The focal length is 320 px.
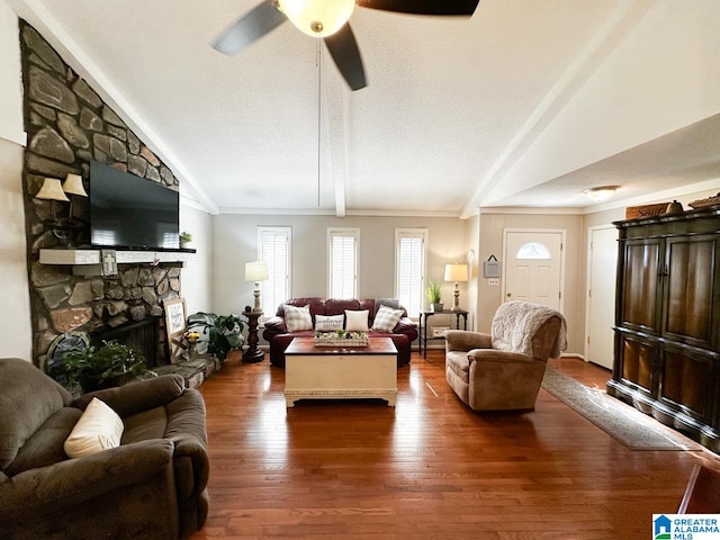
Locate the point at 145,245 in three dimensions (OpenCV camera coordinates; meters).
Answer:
(-2.17, -0.24, 3.23)

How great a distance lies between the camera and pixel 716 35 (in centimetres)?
170

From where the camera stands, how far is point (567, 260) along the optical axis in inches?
196

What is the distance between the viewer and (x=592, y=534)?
1780mm

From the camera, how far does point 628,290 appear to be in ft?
11.5

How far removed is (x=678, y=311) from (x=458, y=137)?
8.63 ft

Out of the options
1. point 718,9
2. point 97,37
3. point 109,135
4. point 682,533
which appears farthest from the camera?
point 109,135

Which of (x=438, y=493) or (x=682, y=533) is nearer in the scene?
(x=682, y=533)

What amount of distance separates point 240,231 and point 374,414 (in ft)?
12.4

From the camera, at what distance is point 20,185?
7.30ft

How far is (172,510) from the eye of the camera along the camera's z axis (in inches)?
62.1

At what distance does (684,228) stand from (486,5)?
2.60m

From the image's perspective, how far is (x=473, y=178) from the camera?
4.31 metres

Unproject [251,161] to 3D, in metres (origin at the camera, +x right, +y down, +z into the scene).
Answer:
(-1.33, -1.33, 3.92)

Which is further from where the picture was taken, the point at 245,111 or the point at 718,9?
the point at 245,111

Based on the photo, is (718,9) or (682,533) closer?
(682,533)

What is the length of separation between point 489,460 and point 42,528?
259 centimetres

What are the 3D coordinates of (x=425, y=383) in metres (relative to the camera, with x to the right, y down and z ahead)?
(0.81, 1.39, 3.94)

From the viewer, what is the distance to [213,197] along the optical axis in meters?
4.97

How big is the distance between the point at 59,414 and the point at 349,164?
11.3 feet

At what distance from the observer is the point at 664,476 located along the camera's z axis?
2258 millimetres

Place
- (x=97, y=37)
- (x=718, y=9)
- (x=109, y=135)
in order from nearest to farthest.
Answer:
(x=718, y=9)
(x=97, y=37)
(x=109, y=135)

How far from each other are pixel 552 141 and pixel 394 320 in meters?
2.98
